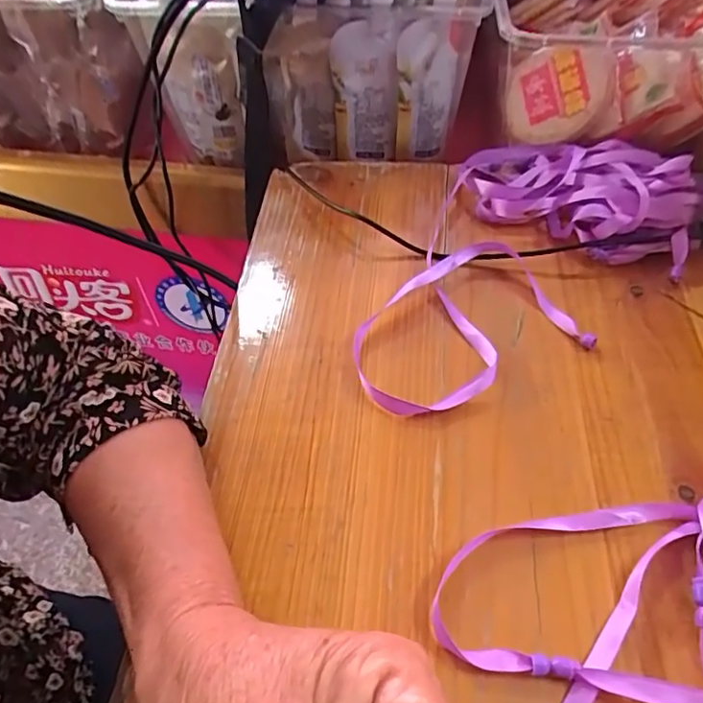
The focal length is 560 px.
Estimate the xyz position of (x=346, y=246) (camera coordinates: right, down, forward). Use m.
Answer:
(-0.003, -0.076, 0.428)

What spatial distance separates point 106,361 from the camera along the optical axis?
11.29 inches

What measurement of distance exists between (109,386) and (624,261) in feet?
1.121

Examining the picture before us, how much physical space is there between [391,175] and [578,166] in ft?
0.481

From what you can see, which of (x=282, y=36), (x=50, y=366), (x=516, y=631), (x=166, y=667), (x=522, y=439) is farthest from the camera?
(x=282, y=36)

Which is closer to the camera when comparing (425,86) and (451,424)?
(451,424)

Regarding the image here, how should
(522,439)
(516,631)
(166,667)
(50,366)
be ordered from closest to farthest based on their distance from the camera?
1. (166,667)
2. (516,631)
3. (50,366)
4. (522,439)

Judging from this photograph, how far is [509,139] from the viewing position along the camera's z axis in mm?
498

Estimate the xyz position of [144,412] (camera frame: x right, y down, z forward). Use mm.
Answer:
(-98, 30, 270)

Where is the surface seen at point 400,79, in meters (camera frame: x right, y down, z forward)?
(0.043, -0.226, 0.494)

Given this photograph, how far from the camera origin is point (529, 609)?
0.244 meters

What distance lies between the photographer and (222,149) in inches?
21.58

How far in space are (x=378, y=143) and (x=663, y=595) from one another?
1.433 ft

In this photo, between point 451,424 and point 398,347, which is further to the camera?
point 398,347

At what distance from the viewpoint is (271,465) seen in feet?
0.997

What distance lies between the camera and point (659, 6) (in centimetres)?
60.0

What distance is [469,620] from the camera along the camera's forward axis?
0.241 metres

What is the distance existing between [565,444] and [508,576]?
0.282 feet

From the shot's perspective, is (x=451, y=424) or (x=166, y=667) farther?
(x=451, y=424)

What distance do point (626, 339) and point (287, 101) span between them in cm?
35.8

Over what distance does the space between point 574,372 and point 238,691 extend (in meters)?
0.269

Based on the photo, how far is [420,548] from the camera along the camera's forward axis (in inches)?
10.52

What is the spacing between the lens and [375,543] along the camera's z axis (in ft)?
0.891
